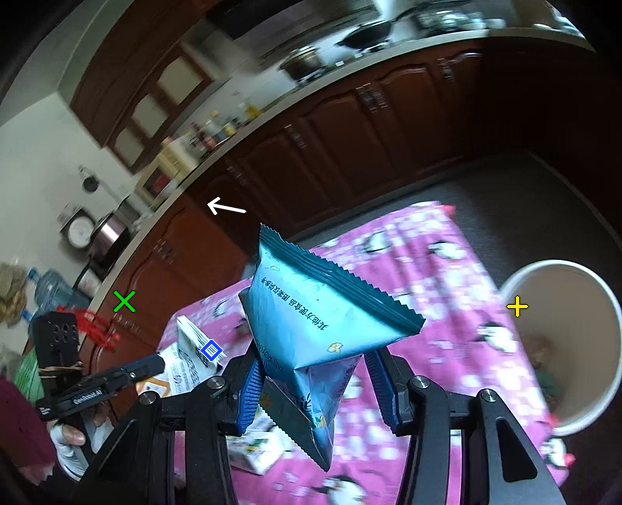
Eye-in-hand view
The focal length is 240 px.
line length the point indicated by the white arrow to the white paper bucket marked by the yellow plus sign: 155.2 centimetres
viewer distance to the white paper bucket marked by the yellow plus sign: 30.1 centimetres
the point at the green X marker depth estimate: 81.7 centimetres
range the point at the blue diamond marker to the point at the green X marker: 97.0 centimetres
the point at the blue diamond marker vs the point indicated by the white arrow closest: The point at the blue diamond marker
